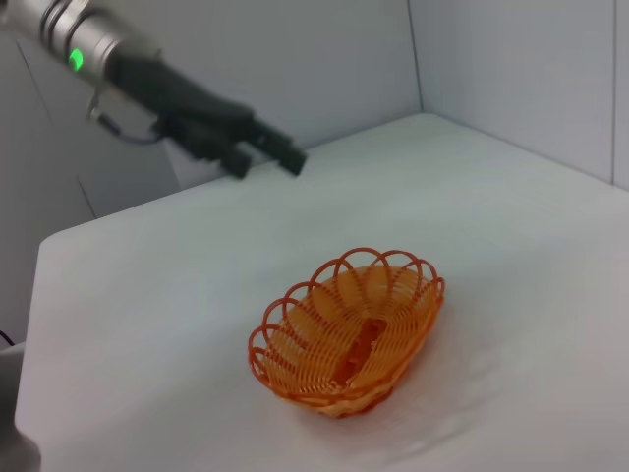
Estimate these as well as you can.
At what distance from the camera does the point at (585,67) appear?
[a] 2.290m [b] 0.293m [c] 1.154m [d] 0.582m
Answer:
d
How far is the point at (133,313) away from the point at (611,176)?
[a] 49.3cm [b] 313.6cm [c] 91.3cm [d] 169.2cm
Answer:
a
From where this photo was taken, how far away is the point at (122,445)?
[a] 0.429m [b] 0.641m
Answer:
a
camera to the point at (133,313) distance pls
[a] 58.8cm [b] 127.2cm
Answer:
a
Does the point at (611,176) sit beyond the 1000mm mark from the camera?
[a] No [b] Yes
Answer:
a
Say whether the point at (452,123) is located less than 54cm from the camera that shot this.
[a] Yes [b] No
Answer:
b
